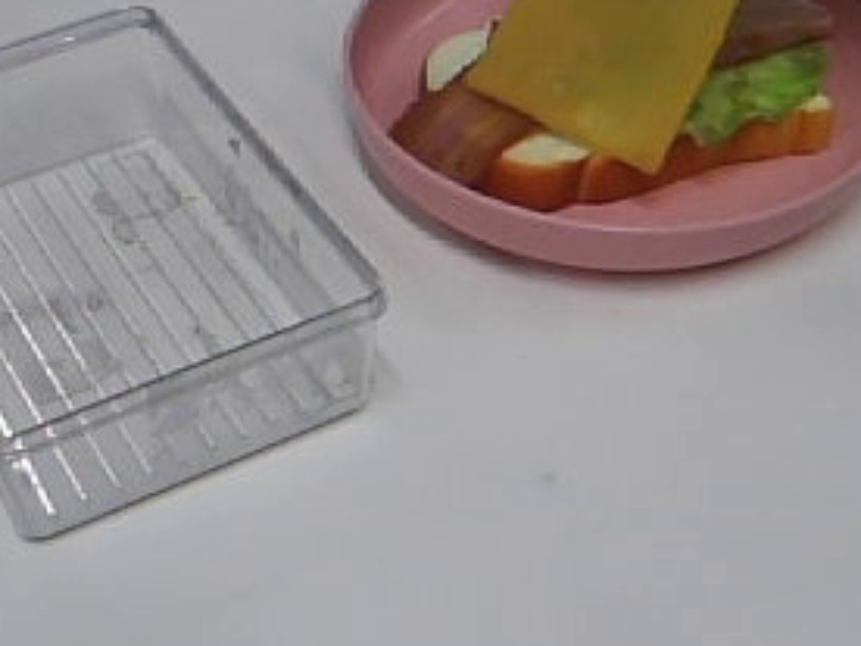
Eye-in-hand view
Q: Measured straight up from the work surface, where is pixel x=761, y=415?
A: 0.000 metres.
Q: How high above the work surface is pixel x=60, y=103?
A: 0.024 metres.
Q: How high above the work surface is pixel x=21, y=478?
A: 0.025 metres.
